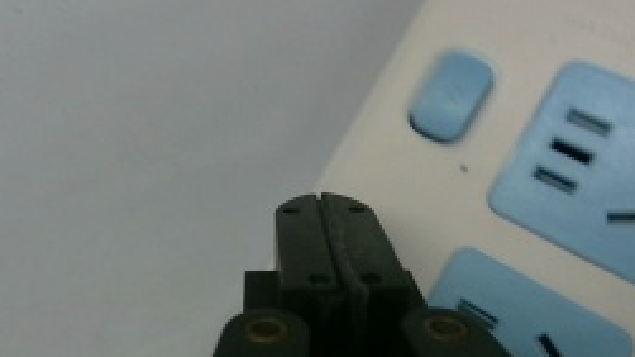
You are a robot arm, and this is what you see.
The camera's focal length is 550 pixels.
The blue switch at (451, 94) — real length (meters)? 0.018 meters.
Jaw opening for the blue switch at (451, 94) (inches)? 0.5 inches.
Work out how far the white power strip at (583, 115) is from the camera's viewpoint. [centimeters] 10.3 centimeters.
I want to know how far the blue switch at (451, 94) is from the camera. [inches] 4.3 inches.
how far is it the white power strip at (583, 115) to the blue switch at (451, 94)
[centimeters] 2.4 centimeters.
